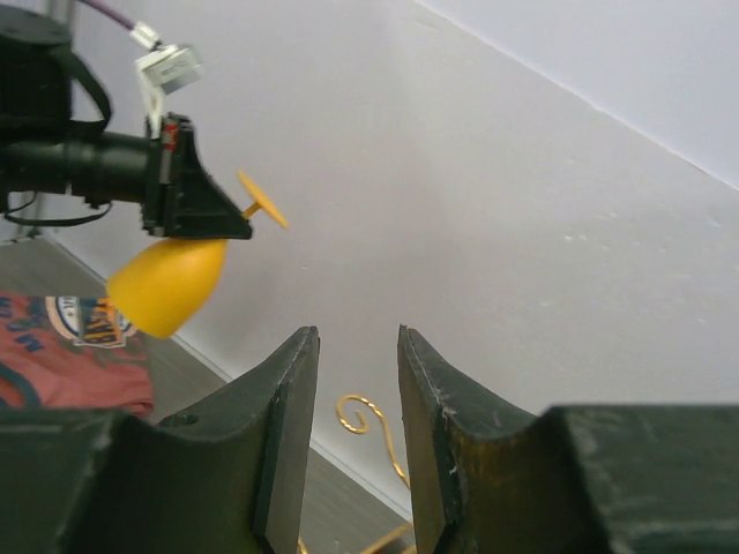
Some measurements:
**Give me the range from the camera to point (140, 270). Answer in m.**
About 0.421 m.

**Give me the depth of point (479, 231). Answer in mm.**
About 532 mm.

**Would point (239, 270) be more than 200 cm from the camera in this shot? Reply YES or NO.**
NO.

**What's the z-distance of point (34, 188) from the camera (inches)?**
About 13.6 in.

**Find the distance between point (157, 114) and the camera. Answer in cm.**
About 35.9 cm.

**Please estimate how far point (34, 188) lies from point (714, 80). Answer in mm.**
About 593 mm.

